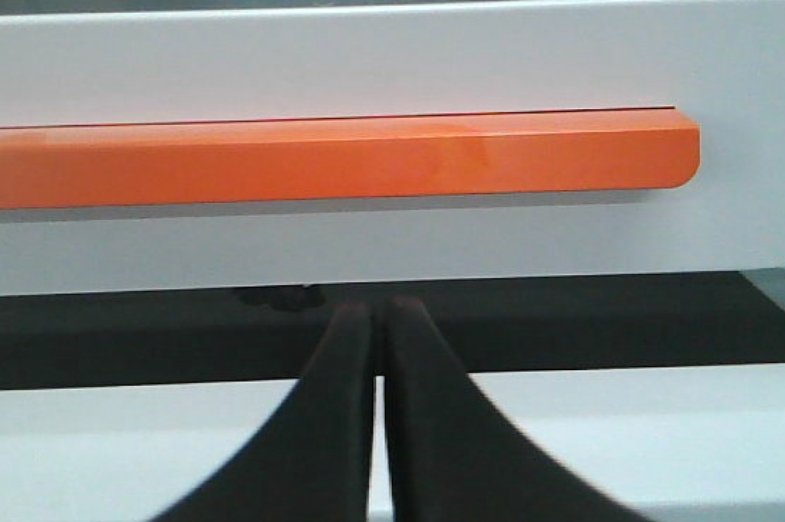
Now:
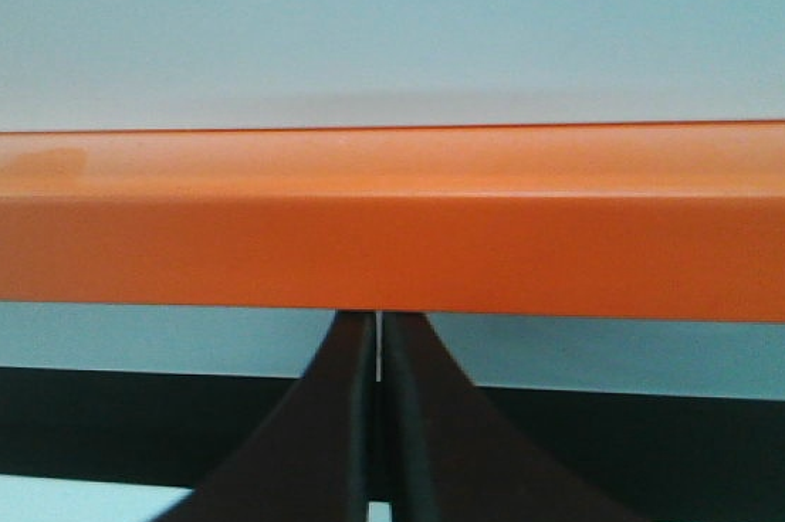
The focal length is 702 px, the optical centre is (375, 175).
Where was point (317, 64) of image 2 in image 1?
[175, 71]
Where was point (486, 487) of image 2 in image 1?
on the gripper
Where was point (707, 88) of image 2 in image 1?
[361, 84]
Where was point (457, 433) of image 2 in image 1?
on the gripper
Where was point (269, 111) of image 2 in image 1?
[148, 99]
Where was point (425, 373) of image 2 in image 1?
on the gripper
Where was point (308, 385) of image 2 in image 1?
on the gripper
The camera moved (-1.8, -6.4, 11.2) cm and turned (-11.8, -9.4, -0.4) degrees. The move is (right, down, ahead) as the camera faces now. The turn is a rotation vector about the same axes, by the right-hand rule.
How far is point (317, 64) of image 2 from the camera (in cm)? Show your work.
Match in image 1: (175, 71)
Lens distortion: small
Without the rotation = (175, 71) rotated by (11.8, 9.4, 0.4) degrees = (289, -79)
Parallax in y = -79 - 64 = -143 px
Pixels from centre = -79 - 175 = -254 px
Depth = (focal length × move down - pixels from centre × move ahead) / parallax = (702 × (-6.4) - (-254) × 11.2) / (-143) = (-4492.8 - (-2844.8)) / (-143) = -1648 / (-143) = 11.5 cm
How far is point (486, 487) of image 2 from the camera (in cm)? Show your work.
Match in image 1: it moves with the camera, so can't triangulate
Estimated depth ≈ 6.6 cm
